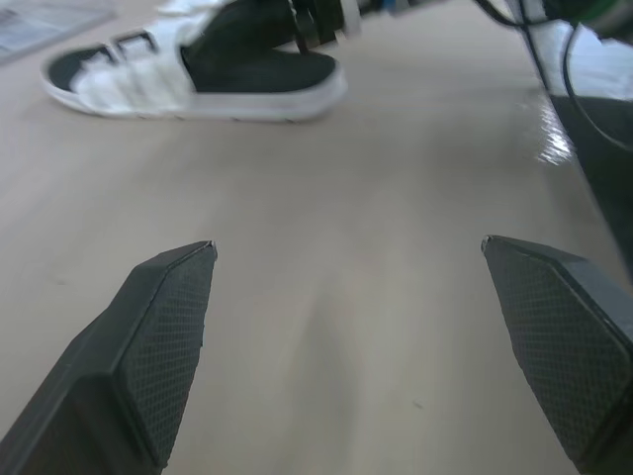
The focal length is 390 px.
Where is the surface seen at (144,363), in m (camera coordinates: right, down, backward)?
(-0.028, 0.020, -0.062)

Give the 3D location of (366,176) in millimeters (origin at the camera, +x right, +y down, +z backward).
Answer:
(29, -37, -240)

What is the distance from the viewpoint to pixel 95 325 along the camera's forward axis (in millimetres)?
61

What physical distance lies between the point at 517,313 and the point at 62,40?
0.52 meters

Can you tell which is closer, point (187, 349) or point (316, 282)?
point (187, 349)

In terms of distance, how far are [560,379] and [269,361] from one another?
4.20 inches

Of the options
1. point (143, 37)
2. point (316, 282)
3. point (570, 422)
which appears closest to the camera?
point (570, 422)

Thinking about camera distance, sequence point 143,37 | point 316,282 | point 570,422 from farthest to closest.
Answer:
point 143,37, point 316,282, point 570,422

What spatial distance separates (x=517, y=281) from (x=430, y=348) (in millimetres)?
80

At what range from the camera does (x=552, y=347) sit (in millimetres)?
72

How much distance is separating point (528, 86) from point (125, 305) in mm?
361

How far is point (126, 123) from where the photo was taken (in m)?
0.30

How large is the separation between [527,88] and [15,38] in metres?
0.51

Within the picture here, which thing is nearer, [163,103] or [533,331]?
[533,331]

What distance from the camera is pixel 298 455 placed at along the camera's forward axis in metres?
0.13

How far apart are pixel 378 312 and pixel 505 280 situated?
0.278 ft

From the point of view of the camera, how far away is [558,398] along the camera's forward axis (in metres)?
0.07

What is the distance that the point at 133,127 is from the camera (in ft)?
0.97

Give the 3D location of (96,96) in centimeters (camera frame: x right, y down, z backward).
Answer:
(-16.4, -10.4, -28.3)

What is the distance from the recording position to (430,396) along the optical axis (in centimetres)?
14.4

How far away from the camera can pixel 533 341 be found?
79 mm

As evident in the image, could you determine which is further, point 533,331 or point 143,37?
point 143,37

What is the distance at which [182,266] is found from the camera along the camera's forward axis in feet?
0.25
